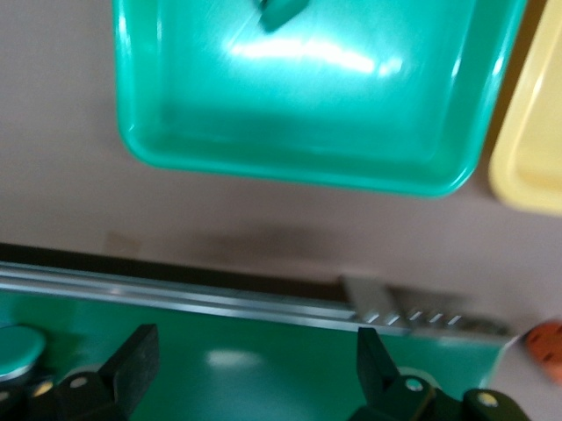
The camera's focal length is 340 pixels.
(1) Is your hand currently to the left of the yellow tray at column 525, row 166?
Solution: yes
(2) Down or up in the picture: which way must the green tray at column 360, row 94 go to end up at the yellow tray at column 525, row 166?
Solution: down
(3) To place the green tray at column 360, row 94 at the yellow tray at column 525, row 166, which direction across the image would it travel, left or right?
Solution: right
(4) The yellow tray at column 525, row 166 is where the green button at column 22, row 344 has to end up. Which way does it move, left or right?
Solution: right
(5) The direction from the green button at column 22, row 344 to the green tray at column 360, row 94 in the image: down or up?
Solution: up
